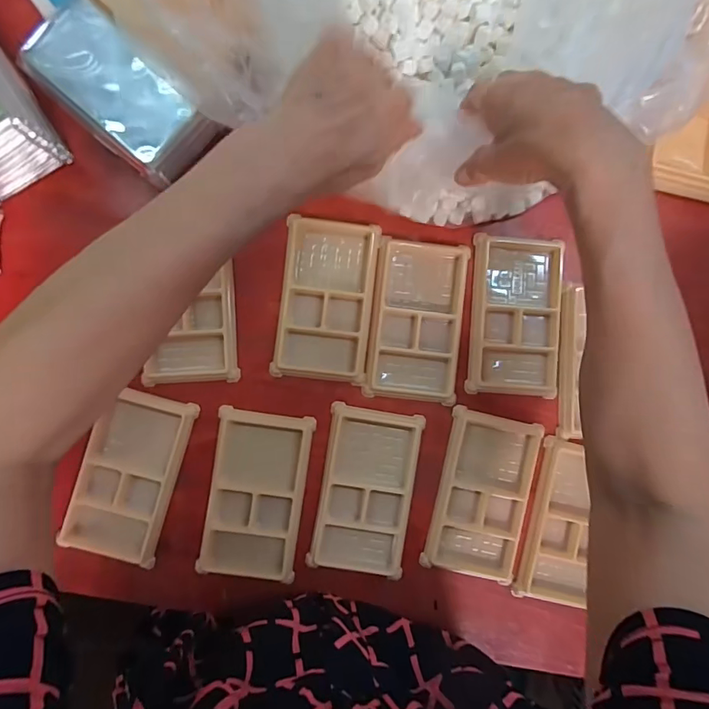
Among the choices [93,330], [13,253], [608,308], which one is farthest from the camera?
[13,253]

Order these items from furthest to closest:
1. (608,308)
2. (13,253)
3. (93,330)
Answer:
(13,253) > (608,308) > (93,330)

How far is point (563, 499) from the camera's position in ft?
1.343

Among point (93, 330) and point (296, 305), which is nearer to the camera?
point (93, 330)

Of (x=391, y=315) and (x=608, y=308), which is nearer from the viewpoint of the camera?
(x=608, y=308)

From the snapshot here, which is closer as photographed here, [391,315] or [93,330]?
[93,330]

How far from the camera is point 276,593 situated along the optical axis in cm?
39.1

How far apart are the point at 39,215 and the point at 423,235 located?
12.90 inches

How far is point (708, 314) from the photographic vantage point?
0.432 metres

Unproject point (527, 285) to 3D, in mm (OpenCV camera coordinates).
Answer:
(154, -62, 411)

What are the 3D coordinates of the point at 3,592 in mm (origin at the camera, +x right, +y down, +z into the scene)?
(-132, 89, 173)

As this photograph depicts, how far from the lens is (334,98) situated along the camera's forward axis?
27.2 cm

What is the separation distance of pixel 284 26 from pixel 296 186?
0.493ft

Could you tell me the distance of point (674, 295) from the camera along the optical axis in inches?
10.15

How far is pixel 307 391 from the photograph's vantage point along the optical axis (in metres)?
0.397

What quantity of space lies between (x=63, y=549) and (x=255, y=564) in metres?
0.160

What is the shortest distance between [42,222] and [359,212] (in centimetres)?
26.9

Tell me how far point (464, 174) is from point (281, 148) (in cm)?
14.3

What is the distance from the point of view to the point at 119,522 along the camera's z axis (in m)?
0.384

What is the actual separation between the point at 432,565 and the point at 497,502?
0.258 feet

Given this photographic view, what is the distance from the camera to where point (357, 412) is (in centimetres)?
39.3

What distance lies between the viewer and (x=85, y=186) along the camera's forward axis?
1.302 feet

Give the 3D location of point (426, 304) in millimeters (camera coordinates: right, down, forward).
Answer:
(64, -45, 412)
